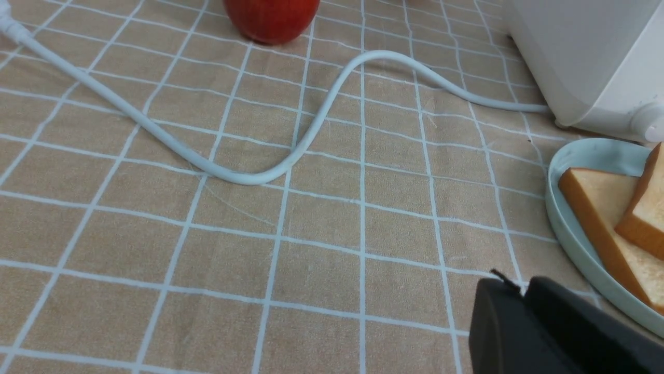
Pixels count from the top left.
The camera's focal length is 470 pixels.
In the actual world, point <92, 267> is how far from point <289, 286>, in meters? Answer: Around 0.090 m
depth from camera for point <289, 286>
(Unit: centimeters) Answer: Around 23.5 cm
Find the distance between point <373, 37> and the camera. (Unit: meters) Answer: Around 0.447 m
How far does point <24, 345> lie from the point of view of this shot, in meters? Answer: Around 0.181 m
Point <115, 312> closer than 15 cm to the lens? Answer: No
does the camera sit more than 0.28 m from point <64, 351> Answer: No
